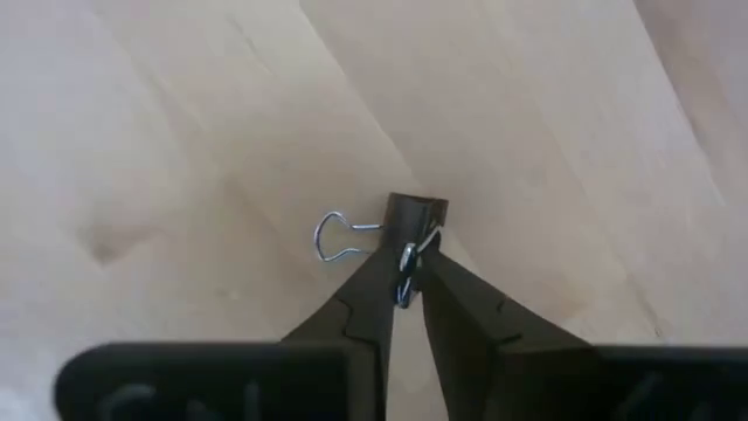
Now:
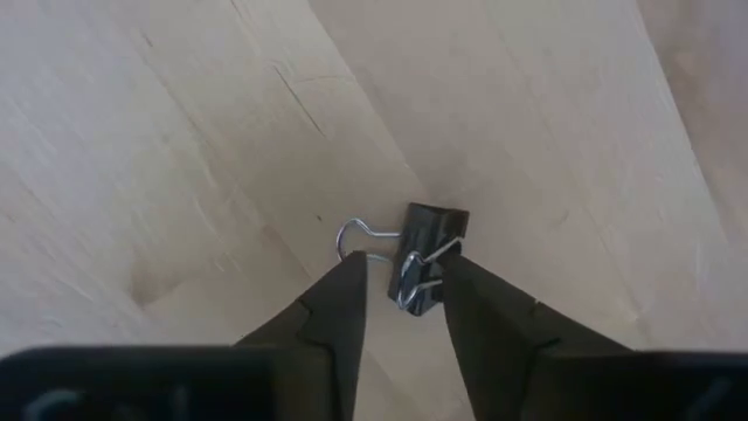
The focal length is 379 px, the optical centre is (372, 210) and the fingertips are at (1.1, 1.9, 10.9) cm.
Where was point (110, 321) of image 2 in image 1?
[69, 276]
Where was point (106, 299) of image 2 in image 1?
[63, 252]
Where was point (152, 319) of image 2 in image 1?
[111, 277]
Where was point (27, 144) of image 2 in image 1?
out of view
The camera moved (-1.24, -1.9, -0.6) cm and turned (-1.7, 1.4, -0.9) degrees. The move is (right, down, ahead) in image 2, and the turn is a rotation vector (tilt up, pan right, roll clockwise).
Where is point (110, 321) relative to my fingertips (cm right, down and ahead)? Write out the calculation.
Match in image 1: (69, 276)
Lens distortion: small
Corrected for the turn = (69, 276) rotated by (1.7, -1.4, 0.9) degrees = (54, 261)
Shift in y = 261 - 321 = -60 px
Pixels from centre = 261 - 210 = 51 px
Depth = (focal length × move down - pixels from centre × move ahead) / shift = (379 × (-1.9) - 51 × (-0.6)) / (-60) = (-720.1 - (-30.6)) / (-60) = -689.5 / (-60) = 11.5 cm
Right of the camera ≈ -8.1 cm
Down from the camera ≈ 3.4 cm
Offset = (right, down, depth) - fingertips = (-8.1, 3.4, 11.5) - (1.1, 1.9, 10.9) = (-9.2, 1.5, 0.6) cm
Between the fingers? no
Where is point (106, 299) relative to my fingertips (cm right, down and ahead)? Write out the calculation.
Match in image 1: (63, 252)
Lens distortion: small
Corrected for the turn = (63, 252) rotated by (1.7, -1.4, 0.9) degrees = (48, 236)
Shift in y = 236 - 299 = -63 px
Pixels from centre = 236 - 210 = 26 px
Depth = (focal length × move down - pixels from centre × move ahead) / shift = (379 × (-1.9) - 26 × (-0.6)) / (-63) = (-720.1 - (-15.6)) / (-63) = -704.5 / (-63) = 11.2 cm
Right of the camera = (x - centre x) × depth / focal length = (106 - 372) × 11.2 / 379 = -7.9 cm
Down from the camera = (y - centre y) × depth / focal length = (299 - 210) × 11.2 / 379 = 2.6 cm
Offset = (right, down, depth) - fingertips = (-7.9, 2.6, 11.2) - (1.1, 1.9, 10.9) = (-9.0, 0.7, 0.3) cm
Between the fingers? no
